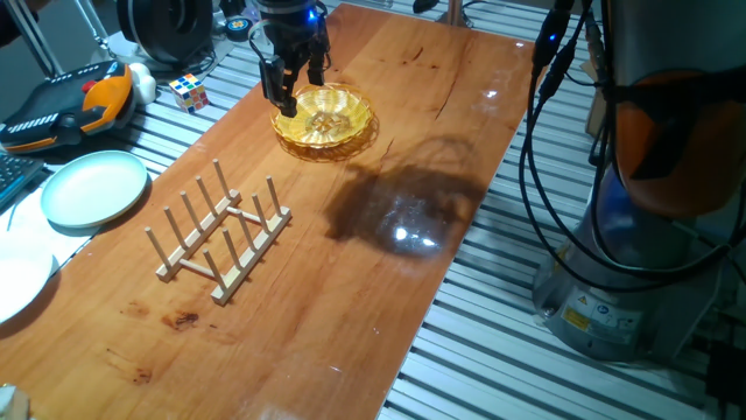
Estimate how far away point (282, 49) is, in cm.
72.9
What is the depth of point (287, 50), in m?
0.733
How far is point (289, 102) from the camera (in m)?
0.781
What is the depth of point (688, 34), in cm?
43.7
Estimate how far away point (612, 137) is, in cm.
51.9
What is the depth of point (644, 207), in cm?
51.1
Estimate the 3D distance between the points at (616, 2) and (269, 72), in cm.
43.5
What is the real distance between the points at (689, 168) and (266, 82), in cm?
52.2
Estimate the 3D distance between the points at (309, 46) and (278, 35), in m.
0.061
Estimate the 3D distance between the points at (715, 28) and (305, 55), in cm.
51.6
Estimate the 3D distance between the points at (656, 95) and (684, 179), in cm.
7.9
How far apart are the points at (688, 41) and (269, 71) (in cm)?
49.2
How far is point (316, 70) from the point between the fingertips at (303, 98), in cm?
4.9
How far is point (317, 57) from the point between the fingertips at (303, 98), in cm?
6.9
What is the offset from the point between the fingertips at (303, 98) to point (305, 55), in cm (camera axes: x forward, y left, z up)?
-5.6, -1.1, 5.1
